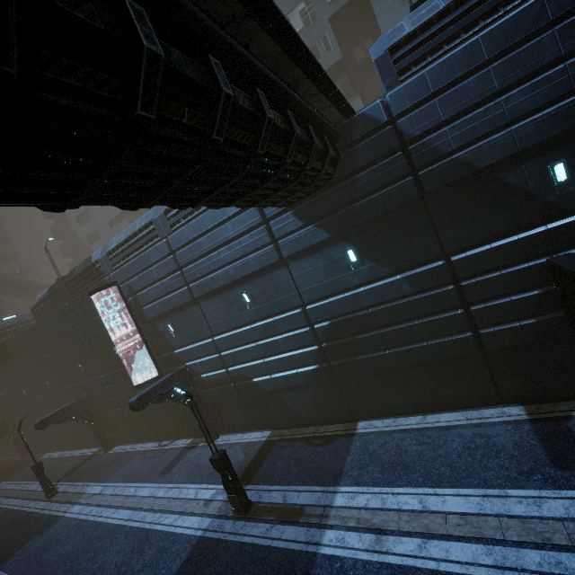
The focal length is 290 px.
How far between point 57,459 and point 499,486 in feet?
114

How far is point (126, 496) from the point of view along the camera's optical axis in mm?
15641

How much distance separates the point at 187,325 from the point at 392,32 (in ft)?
52.6

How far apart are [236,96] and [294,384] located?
12495 mm

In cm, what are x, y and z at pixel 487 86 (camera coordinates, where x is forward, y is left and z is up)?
(855, -595, 597)

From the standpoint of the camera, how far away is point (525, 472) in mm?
8094

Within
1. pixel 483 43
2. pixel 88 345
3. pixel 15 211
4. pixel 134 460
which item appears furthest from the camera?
pixel 15 211

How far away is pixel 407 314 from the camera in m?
11.2

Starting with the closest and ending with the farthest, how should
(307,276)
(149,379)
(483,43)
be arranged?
(483,43), (307,276), (149,379)

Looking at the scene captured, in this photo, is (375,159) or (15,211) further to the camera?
(15,211)

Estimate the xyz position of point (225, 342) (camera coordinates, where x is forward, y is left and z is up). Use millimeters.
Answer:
(15531, 3325, -2985)

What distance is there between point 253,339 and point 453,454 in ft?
30.6

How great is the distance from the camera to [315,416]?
47.6 feet

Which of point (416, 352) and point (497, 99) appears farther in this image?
point (416, 352)

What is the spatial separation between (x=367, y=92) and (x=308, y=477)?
98.2 ft

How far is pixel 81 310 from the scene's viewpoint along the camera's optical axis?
20.6 meters

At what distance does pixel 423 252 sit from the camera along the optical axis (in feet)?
34.7

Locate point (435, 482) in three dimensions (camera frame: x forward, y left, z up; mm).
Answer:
(8930, -4590, -6041)

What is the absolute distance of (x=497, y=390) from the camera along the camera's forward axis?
429 inches

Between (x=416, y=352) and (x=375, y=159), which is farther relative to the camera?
(x=416, y=352)

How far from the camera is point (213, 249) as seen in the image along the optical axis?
47.1ft

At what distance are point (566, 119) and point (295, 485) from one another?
14851mm

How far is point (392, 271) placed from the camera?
11.2 metres
